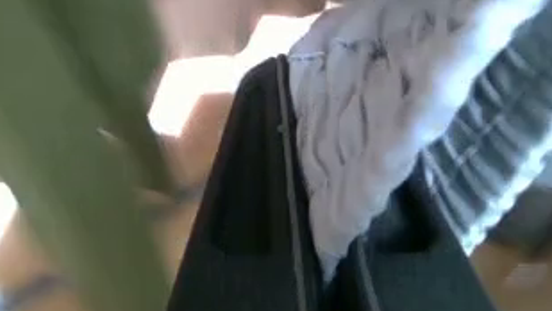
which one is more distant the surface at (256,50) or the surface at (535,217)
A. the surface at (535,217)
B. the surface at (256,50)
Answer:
B
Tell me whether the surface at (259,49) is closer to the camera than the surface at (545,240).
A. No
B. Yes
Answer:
A
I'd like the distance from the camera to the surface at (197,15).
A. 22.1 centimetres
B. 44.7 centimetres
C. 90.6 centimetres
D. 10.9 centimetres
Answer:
C
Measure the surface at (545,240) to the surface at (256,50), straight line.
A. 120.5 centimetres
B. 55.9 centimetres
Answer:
B
